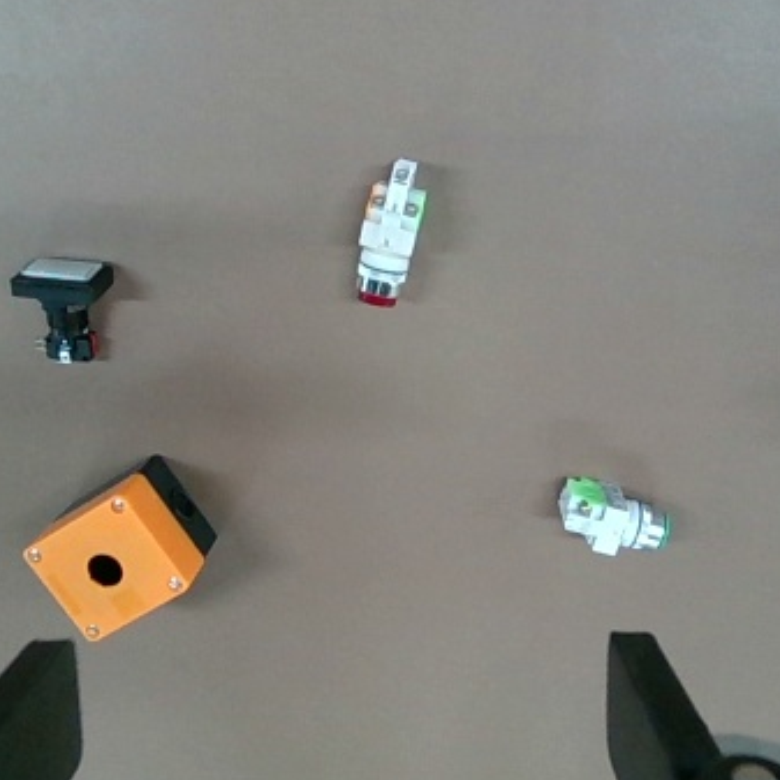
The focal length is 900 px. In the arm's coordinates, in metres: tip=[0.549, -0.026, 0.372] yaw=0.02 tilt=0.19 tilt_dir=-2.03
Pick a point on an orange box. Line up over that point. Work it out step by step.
Orange box: at (128, 549)
Going straight down, the gripper lands at: (444, 259)
Gap right in the picture: about -0.184 m
Gap up in the picture: about -0.159 m
Picture right, in the arm's axes = (cos(yaw), sin(yaw)) = (cos(0.02), sin(0.02)) = (1.000, 0.020)
Picture up, in the arm's axes = (-sin(yaw), cos(yaw)) = (-0.020, 1.000)
Move = gap right * picture right + gap up * picture up = -0.184 * (1.000, 0.020) + (-0.159) * (-0.020, 1.000) = (-0.181, -0.163) m
Target = tip + move = (0.549, -0.026) + (-0.181, -0.163) = (0.368, -0.189) m
Length of the move = sqrt((-0.181)^2 + (-0.163)^2) = 0.244 m
Lined up before moving (within 0.02 m)? 0.244 >= 0.02, so no
